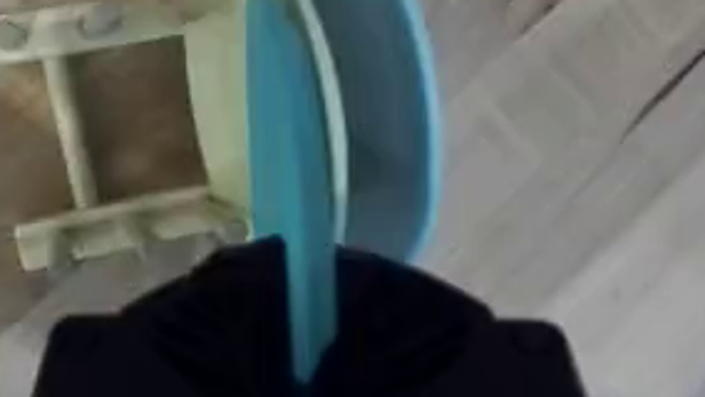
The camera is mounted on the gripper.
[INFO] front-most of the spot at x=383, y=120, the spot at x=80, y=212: the spot at x=383, y=120
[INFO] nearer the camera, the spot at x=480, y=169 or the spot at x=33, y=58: the spot at x=33, y=58
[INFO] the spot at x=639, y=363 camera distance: 0.39 meters
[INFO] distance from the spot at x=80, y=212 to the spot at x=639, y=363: 0.24 meters
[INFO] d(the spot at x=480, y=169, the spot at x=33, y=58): 0.17 meters
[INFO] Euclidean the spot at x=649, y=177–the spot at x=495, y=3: 0.10 meters
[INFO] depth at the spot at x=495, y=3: 0.35 meters
